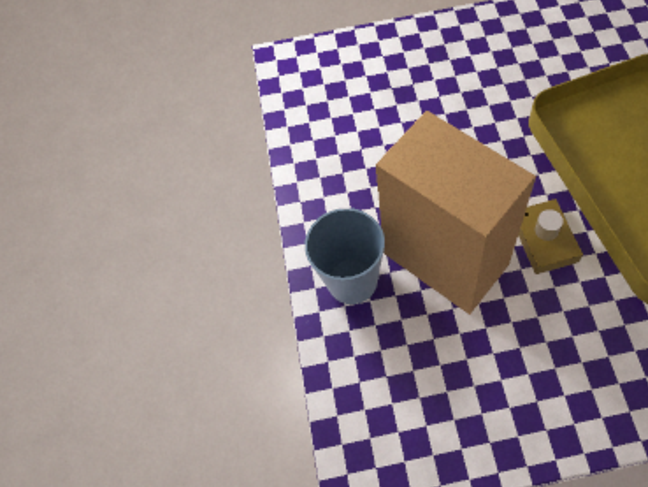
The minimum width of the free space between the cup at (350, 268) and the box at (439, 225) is 0.4 inches.
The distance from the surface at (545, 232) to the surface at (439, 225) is 7.5 inches.
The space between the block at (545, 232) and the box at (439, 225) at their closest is 1.0 inches.
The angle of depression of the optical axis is 62 deg.
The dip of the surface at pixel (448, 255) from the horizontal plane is 90 deg.
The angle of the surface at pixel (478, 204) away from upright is 90 deg.
